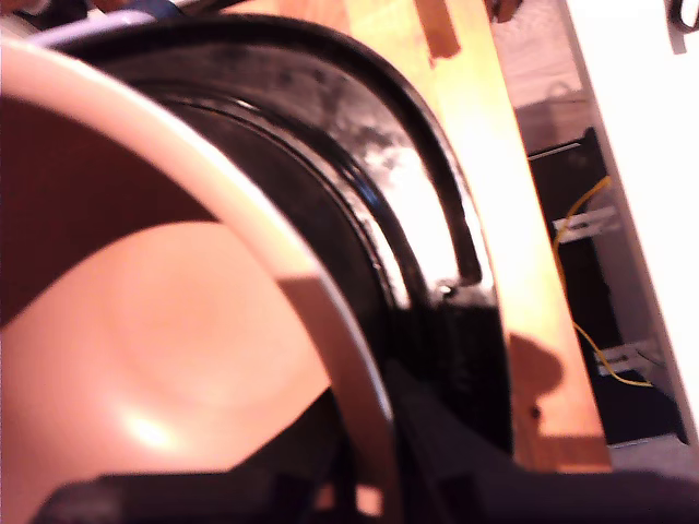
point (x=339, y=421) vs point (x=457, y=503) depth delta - 3 cm.
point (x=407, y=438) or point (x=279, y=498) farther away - Point (x=407, y=438).
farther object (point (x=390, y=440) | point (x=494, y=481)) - Point (x=390, y=440).
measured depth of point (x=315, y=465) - 8 cm.
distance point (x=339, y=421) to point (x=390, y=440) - 1 cm.
